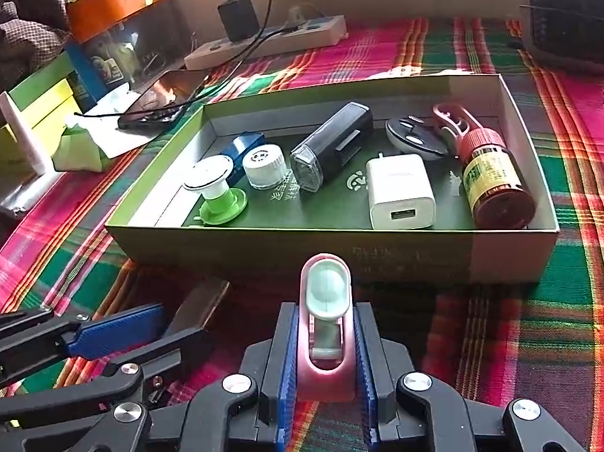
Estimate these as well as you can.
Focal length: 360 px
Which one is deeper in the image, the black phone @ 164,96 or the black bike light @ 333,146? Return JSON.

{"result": "black phone"}

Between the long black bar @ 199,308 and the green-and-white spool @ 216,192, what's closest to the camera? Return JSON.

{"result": "long black bar"}

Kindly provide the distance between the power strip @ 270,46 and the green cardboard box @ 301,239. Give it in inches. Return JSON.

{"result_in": 15.9}

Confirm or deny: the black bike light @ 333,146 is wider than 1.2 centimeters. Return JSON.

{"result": true}

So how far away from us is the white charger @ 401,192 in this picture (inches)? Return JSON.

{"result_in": 6.8}

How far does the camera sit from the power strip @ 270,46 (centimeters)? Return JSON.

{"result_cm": 46.0}

